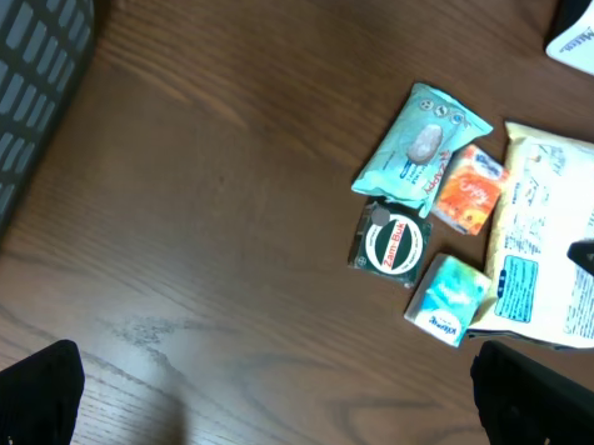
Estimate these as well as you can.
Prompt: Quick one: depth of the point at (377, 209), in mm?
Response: 384 mm from the camera.

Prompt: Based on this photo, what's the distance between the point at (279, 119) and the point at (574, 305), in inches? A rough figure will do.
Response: The distance is about 13 in.

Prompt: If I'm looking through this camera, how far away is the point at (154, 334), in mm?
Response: The camera is 370 mm from the point at (154, 334).

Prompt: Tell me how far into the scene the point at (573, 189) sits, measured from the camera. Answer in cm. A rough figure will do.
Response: 39 cm from the camera.

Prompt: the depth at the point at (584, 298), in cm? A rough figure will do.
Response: The depth is 39 cm.

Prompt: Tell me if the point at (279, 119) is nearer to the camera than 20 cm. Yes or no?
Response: no

